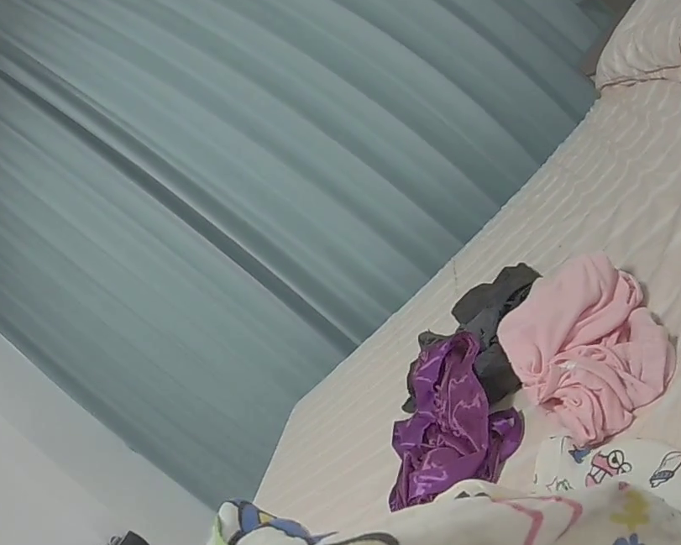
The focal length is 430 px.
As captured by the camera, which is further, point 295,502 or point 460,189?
point 460,189

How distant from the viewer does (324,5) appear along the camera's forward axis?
151.0 cm

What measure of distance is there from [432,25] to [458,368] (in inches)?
51.98

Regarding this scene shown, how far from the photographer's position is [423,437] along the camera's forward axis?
2.106ft

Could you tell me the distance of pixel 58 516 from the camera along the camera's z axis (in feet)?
6.566

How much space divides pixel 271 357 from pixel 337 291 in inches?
18.29

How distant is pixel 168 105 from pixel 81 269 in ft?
3.263

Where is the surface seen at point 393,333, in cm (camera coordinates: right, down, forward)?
(16.8, 18.7, 137.2)

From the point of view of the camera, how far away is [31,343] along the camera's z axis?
2.263 meters

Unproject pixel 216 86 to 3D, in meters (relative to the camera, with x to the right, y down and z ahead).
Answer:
(-0.462, -0.755, 1.646)

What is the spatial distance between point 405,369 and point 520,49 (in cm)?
120.2

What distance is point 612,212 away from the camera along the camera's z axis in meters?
0.756

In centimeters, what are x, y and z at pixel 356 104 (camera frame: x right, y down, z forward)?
(7.4, -61.8, 161.1)

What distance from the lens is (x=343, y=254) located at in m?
1.796

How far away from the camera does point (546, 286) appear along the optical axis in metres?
0.575

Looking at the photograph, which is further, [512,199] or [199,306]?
[199,306]

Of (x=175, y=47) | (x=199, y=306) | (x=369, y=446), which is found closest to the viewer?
(x=369, y=446)

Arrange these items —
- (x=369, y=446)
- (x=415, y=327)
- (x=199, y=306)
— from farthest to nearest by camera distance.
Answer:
(x=199, y=306), (x=415, y=327), (x=369, y=446)

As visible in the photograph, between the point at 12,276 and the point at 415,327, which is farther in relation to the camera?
the point at 12,276

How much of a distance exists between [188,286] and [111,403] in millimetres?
1049

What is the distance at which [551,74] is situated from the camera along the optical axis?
1.495 meters

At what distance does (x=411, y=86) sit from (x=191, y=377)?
5.545 feet

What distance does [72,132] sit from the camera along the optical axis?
1.775m
